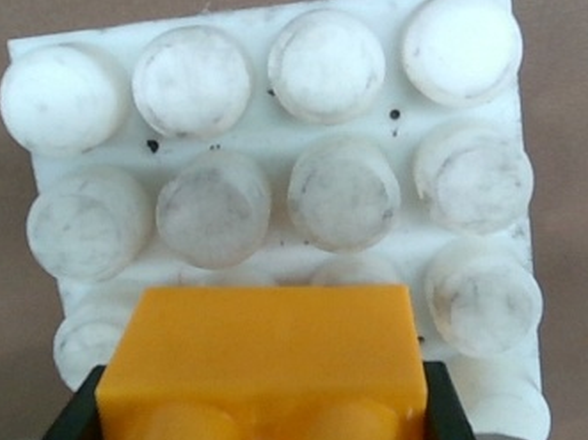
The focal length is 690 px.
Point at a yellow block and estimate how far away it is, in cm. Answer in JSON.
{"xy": [251, 400], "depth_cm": 12.8}
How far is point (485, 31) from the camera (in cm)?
15.7
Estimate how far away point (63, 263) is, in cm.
16.5
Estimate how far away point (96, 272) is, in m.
0.166
